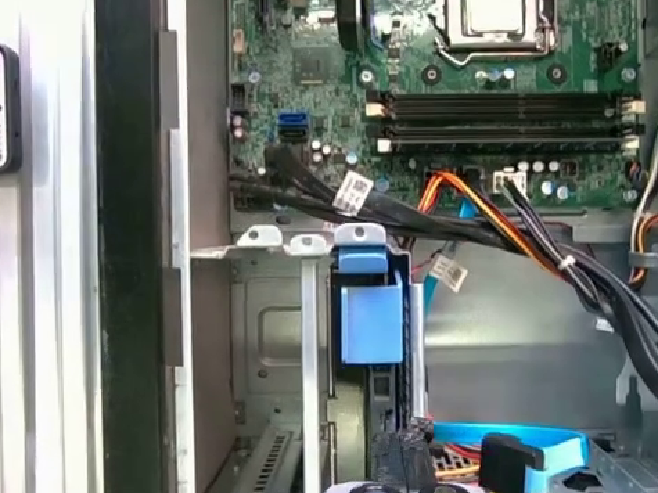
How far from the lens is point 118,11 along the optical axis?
6.82 inches

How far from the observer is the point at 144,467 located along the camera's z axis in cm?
17.6

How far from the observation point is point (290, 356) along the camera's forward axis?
1.137 ft

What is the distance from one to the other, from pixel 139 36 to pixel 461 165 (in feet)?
0.63

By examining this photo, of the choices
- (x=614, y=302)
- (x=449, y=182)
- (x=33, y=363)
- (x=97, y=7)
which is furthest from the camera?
(x=33, y=363)

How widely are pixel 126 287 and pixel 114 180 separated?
33 mm

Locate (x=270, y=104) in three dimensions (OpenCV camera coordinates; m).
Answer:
(-0.034, -0.085, 0.330)

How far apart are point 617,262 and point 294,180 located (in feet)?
0.68

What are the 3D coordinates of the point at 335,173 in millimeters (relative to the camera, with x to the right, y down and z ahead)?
(4, -43, 327)

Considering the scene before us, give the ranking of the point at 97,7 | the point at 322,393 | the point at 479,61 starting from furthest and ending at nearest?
the point at 479,61
the point at 322,393
the point at 97,7

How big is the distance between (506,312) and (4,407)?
0.33 m

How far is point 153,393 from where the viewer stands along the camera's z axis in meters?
0.18

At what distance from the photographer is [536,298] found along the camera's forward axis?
34.1 centimetres

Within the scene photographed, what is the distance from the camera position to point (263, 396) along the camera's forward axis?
34.7cm

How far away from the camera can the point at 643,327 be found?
0.776 feet

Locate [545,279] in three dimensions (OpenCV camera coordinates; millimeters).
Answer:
(138, 21, 340)

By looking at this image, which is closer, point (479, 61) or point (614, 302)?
point (614, 302)

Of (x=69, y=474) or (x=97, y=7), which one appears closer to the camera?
(x=97, y=7)

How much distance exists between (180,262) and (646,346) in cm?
19.4

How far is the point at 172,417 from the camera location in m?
0.18

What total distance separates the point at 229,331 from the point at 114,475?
16.3 cm

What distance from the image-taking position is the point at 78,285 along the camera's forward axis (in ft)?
1.17

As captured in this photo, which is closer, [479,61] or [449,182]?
[449,182]
